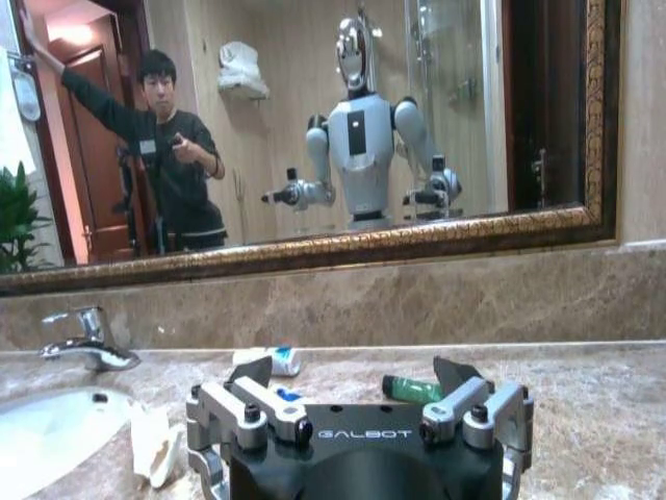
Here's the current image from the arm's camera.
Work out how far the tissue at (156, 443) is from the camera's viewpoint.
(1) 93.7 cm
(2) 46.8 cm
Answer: 2
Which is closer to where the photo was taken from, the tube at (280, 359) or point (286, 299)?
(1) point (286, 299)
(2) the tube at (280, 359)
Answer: 2
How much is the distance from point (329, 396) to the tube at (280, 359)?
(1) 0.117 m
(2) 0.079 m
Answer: 1
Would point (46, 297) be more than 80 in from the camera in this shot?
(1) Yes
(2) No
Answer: 2
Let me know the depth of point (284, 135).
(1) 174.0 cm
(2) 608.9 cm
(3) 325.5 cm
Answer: 3
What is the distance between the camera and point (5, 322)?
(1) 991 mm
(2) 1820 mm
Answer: 1
